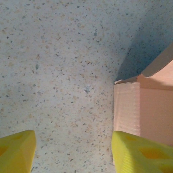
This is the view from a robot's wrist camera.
How deep is the box located at (158, 111) relative to the fingertips, in the gripper's pointing direction?
0.100 meters.
To center the gripper on the box located at (158, 111), go left or right?
Right.
